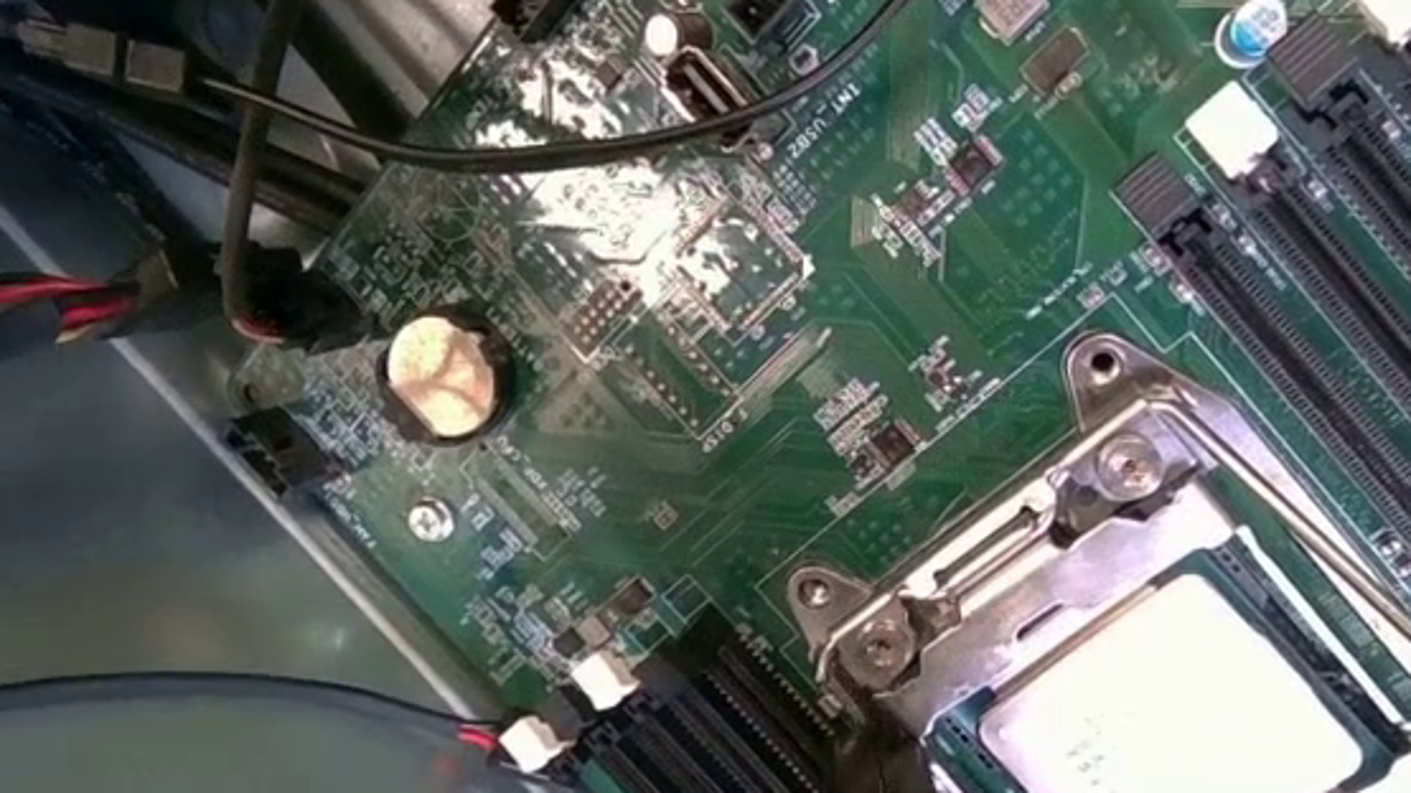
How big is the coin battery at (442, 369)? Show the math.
True size ≈ 2.1 cm
Edges: (439, 437), (446, 315)
Size in pixels = √((446 − 439)² + (437 − 315)²) = 122 px
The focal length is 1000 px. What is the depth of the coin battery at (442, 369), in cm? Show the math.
Depth = focal length × true size ÷ size in pixels = 1000 × 2.1 ÷ 122 = 17.2 cm
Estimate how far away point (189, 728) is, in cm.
14.3
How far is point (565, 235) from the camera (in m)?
0.16
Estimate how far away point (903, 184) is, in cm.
14.0
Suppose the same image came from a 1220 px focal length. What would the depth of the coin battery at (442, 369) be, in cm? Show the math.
Depth = focal length × true size ÷ size in pixels = 1220 × 2.1 ÷ 122 = 21.0 cm
